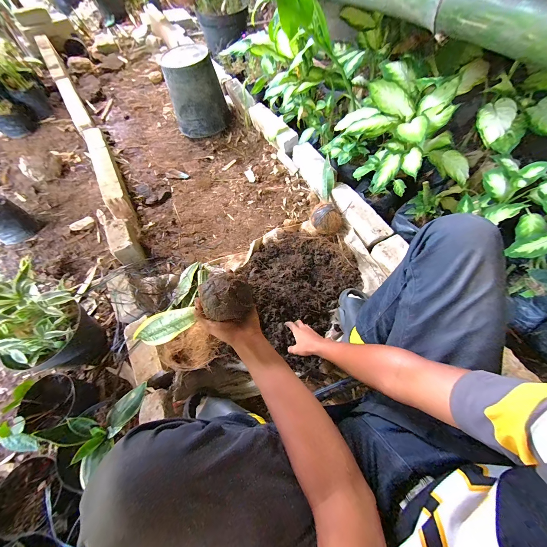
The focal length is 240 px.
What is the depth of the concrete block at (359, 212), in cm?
92.5
